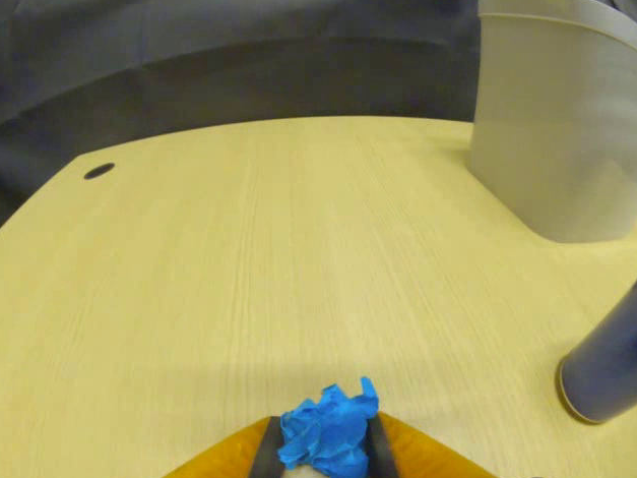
> How far away from the viewer does pixel x=168, y=417 sit in cm?
14.1cm
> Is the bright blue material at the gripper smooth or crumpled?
The bright blue material is crumpled.
> Give me the depth of the blue crumpled paper seen at x=329, y=432. Give it in cm.
11.3cm
> camera to the desktop seen at x=240, y=273 distance pls
Give it in cm.
23.8cm
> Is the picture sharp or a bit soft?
The picture is a bit soft, with little fine detail.
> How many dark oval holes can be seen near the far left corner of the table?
There is one dark oval hole there.
